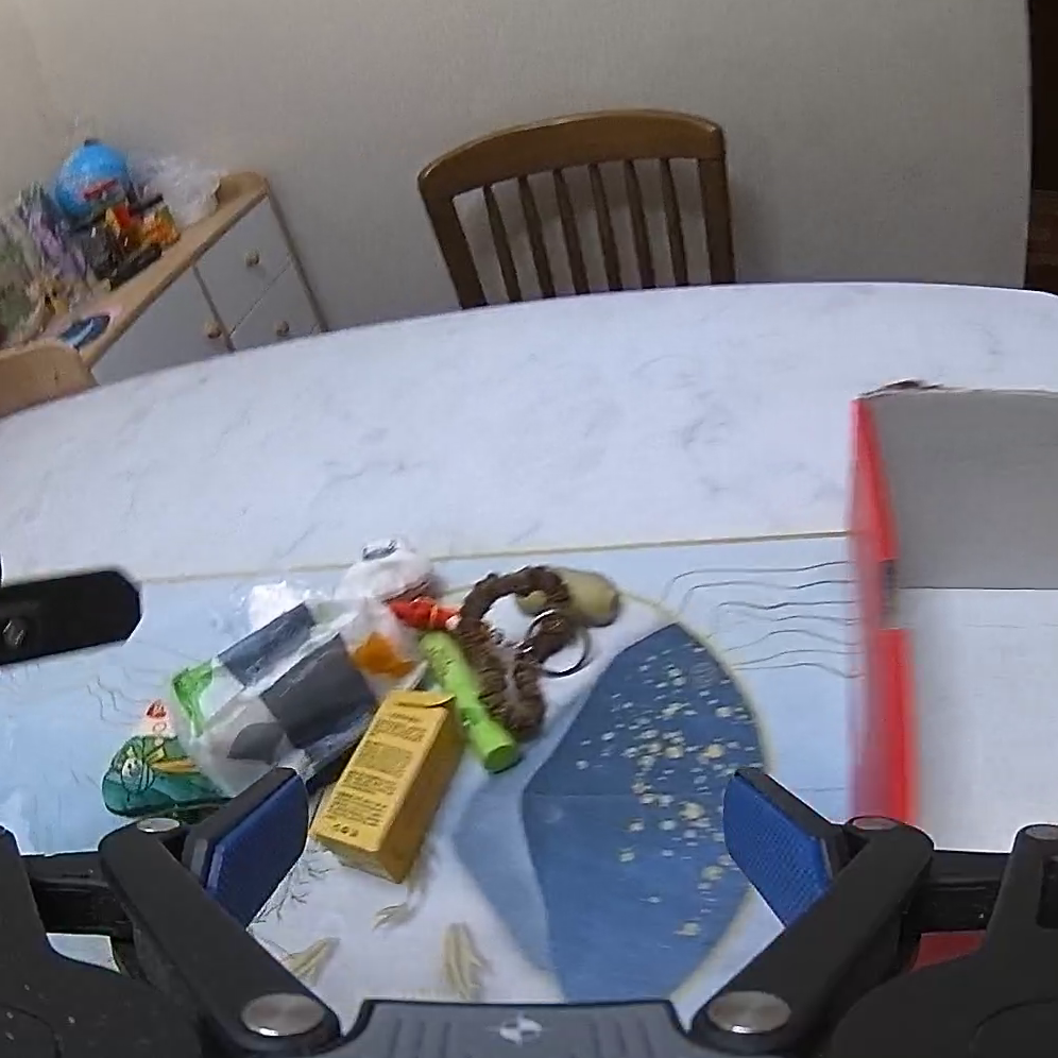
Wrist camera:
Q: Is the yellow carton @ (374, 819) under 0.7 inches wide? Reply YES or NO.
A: NO.
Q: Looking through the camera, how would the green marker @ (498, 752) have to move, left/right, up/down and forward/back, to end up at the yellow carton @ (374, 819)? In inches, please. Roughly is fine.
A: left: 2; down: 1; back: 1
